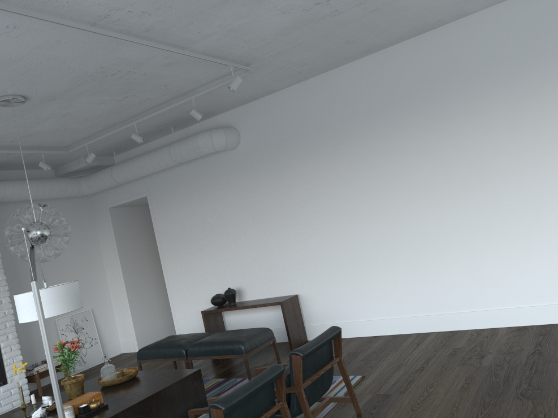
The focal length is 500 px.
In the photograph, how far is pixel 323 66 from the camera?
5811 mm

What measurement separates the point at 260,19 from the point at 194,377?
318 cm

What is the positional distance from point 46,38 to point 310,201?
359 cm

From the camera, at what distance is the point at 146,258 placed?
8.82 meters

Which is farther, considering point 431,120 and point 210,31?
point 431,120

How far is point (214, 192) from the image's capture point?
7128 millimetres

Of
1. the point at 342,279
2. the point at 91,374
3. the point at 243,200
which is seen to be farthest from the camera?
the point at 91,374

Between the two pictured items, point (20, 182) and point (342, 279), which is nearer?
point (342, 279)

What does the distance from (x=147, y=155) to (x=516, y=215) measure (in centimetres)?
485

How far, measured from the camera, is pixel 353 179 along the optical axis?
5.99m

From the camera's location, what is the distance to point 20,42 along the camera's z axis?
360 cm

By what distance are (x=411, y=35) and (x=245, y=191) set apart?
2.88 metres

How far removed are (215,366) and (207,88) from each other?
337cm

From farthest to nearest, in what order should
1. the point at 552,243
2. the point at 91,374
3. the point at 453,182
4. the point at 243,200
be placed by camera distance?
1. the point at 91,374
2. the point at 243,200
3. the point at 453,182
4. the point at 552,243

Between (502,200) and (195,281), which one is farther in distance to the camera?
(195,281)

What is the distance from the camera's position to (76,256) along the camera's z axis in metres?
8.13

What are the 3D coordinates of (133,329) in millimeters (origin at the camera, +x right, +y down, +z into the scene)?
(-2411, 2003, 8303)

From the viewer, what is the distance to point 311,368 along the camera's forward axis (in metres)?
3.55

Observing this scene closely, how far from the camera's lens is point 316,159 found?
20.4ft

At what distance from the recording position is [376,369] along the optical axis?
4.79m

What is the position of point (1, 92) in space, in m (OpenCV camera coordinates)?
(-2.45, -1.03, 4.43)

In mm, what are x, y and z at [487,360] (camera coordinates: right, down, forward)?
(1816, 1321, 4366)

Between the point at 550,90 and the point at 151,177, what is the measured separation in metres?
5.48
